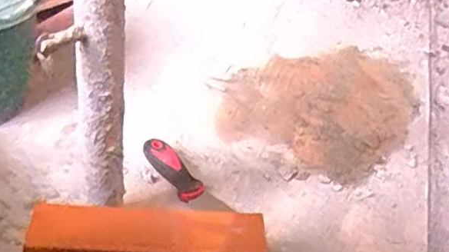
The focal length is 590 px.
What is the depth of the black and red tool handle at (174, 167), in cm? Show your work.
Endpoints: (147, 140), (197, 199)
True size ≈ 10.0 cm
Size in pixels = √((197 - 147)² + (199 - 140)²) = 77 px
Depth = focal length · true size / size in pixels = 590 · 10.0 / 77 = 76.6 cm
